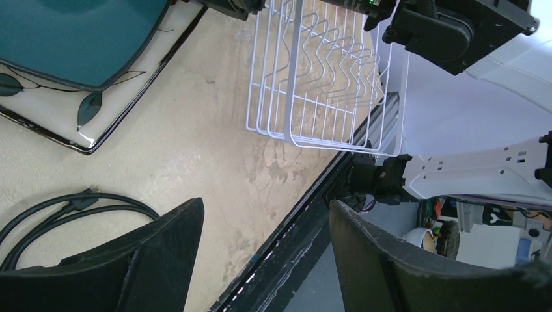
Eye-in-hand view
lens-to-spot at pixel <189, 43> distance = 34 cm
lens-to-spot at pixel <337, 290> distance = 61 cm
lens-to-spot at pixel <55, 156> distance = 25 cm
